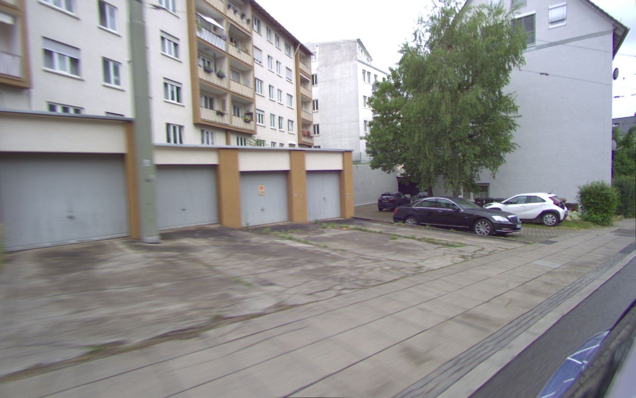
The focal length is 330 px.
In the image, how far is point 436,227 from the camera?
12747 millimetres

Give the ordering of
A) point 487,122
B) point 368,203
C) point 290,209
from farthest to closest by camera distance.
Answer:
point 368,203 > point 487,122 > point 290,209

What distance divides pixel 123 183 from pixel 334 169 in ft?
31.2

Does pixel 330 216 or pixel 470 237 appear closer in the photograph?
pixel 470 237

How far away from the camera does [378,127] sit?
24.4 meters

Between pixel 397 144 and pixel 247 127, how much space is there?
42.6ft

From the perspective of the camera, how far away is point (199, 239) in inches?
342

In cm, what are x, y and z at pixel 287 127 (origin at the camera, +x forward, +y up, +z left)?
(3582, 711, 287)

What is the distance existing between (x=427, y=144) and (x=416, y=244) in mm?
10502

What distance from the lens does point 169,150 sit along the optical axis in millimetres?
10832

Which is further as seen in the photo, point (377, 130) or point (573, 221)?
point (377, 130)

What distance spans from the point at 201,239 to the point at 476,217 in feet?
31.4

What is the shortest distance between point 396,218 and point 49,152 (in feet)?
40.7

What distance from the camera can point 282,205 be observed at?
14081mm

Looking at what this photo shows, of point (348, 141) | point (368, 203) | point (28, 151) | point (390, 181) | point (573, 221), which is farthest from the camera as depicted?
point (348, 141)

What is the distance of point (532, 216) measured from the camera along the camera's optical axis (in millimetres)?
16029

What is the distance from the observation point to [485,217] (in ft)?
38.9

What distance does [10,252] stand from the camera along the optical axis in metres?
6.80

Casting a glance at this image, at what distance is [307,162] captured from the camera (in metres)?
14.6

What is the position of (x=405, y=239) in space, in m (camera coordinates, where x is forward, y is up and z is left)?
(9.55, -1.24, -2.66)

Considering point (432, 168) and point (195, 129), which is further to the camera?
point (195, 129)

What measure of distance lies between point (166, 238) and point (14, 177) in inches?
134

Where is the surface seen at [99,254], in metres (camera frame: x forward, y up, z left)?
(6.48, -1.12, 4.22)
